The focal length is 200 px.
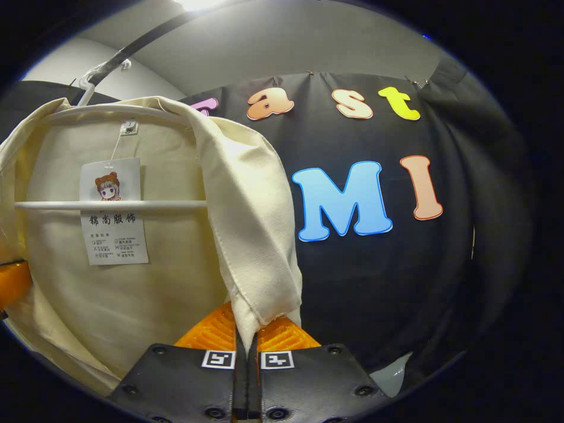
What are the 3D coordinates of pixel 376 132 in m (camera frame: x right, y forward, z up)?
(0.410, 0.665, 0.367)

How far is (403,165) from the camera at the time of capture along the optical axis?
625 millimetres

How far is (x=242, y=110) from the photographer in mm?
778

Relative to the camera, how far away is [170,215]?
0.124 meters

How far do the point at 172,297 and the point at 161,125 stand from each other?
16.2 cm

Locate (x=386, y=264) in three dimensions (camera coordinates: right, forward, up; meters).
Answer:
(0.385, 0.588, -0.206)

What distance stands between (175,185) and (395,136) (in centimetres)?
85.3

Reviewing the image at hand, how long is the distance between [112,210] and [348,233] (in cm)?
64.0

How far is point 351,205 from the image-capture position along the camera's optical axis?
2.081ft

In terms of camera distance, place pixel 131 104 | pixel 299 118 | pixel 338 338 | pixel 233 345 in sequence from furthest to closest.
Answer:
pixel 299 118 > pixel 338 338 > pixel 131 104 > pixel 233 345

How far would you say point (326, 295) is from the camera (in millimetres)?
596

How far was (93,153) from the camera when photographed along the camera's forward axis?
0.084m

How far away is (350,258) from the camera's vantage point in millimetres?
609

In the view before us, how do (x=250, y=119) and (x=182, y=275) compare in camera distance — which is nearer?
(x=182, y=275)

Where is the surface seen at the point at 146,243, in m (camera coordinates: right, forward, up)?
(-0.099, 0.112, -0.026)

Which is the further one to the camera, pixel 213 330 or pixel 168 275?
pixel 168 275

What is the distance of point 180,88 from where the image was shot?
5.941ft

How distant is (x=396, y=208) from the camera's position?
23.94 inches

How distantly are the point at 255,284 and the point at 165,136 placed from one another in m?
0.140

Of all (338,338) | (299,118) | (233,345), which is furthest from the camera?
(299,118)

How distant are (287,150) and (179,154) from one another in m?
0.627

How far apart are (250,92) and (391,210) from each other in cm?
89.2
